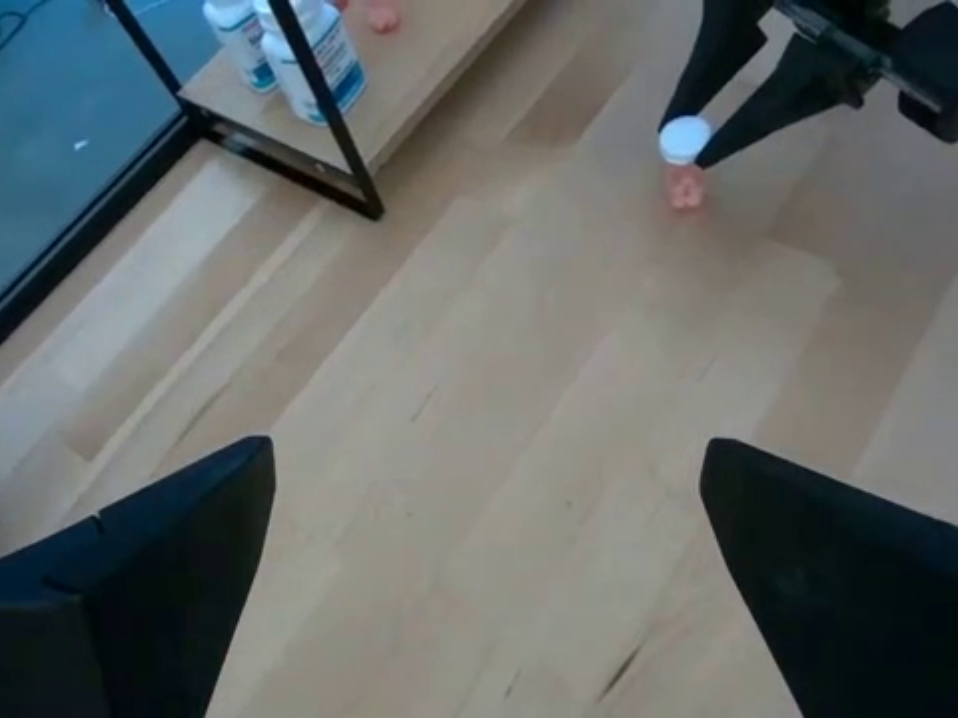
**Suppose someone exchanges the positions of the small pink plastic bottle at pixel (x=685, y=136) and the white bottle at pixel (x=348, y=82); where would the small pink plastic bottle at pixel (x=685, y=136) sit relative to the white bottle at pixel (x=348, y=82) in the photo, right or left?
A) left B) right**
A

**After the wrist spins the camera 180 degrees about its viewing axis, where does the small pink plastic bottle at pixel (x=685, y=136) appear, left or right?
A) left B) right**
A

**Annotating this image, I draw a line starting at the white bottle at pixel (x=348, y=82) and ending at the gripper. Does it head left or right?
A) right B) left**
A

